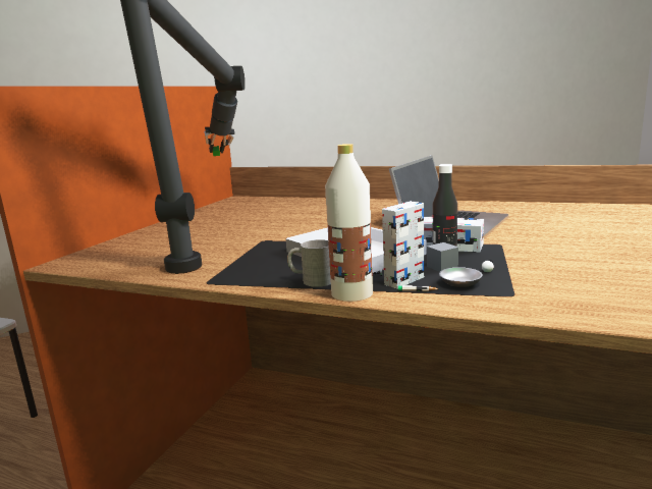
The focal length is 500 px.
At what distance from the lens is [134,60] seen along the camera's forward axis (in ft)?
3.56

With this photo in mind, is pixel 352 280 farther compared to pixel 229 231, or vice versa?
pixel 229 231

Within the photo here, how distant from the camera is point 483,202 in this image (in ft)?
6.07

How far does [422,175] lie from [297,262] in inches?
22.31

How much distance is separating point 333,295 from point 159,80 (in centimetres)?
61.7

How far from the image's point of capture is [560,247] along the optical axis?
128.4cm

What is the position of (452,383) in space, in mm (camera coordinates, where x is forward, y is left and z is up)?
(2129, -542, -594)

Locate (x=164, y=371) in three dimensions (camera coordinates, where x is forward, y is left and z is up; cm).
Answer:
(191.7, 62.1, -48.8)

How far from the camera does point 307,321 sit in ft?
7.63

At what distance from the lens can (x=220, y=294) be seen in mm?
1118

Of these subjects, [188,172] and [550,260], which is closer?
[550,260]

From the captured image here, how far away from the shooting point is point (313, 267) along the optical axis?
43.15 inches

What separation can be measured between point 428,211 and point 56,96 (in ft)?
3.79

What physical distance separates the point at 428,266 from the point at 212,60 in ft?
2.59

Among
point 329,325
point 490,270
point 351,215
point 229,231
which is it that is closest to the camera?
point 351,215

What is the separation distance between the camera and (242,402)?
223.4 centimetres

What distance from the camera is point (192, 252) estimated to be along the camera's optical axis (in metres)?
1.28
